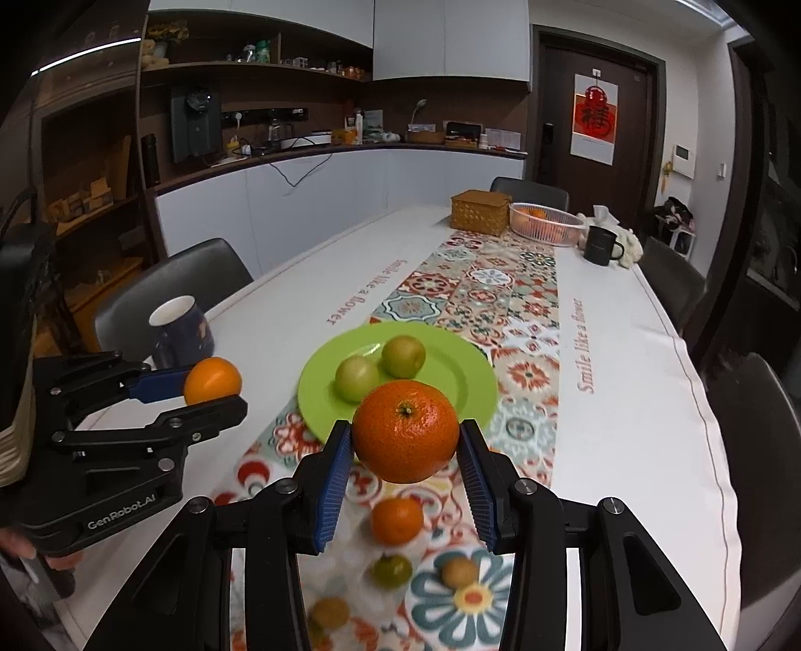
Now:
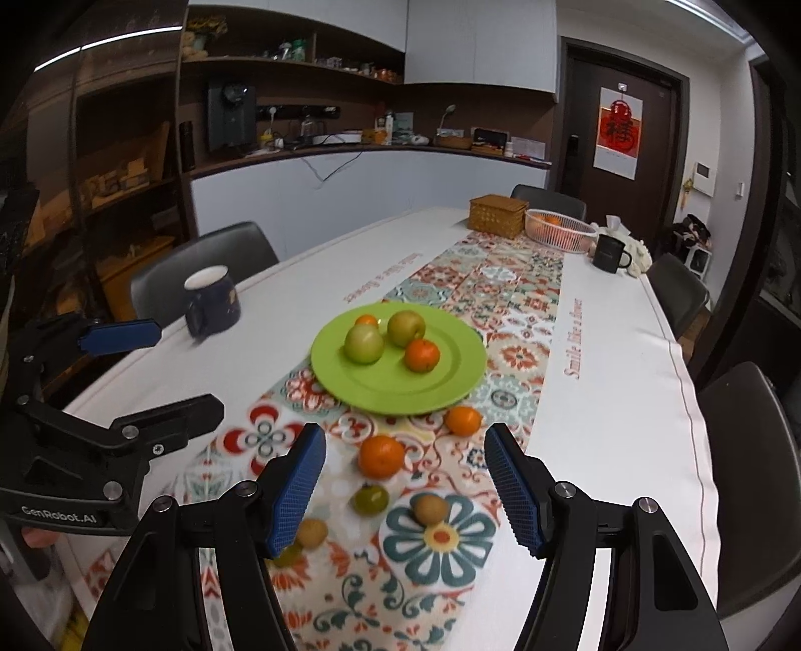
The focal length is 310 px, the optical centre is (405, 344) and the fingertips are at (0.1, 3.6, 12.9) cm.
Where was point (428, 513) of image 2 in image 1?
[456, 575]
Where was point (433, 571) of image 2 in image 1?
[468, 633]
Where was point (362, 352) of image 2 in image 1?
[356, 390]
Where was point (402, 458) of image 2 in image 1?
[420, 519]
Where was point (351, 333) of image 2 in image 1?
[342, 368]
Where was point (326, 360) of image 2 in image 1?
[315, 400]
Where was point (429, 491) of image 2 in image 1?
[453, 549]
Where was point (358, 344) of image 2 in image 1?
[351, 381]
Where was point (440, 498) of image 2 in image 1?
[467, 556]
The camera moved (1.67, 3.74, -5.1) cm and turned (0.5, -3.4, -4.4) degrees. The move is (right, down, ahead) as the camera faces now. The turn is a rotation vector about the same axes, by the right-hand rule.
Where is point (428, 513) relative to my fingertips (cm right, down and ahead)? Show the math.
In image 1: (456, 575)
Lens distortion: too large to triangulate
Estimated depth ≈ 21.7 cm
Right of the camera ≈ 1.8 cm
Down from the camera ≈ 13.2 cm
From the fingertips = (right, down, depth) − fingertips = (1.8, 13.2, 21.7) − (0.1, 3.6, 12.9) = (1.7, 9.6, 8.8) cm
Is that point where the fingertips would close? no
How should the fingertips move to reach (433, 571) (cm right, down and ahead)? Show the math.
In image 1: (468, 633)
Lens distortion: too large to triangulate
Estimated depth ≈ 19.4 cm
Right of the camera ≈ 2.2 cm
Down from the camera ≈ 17.7 cm
From the fingertips = (right, down, depth) − fingertips = (2.2, 17.7, 19.4) − (0.1, 3.6, 12.9) = (2.1, 14.1, 6.5) cm
Is that point where the fingertips would close? no
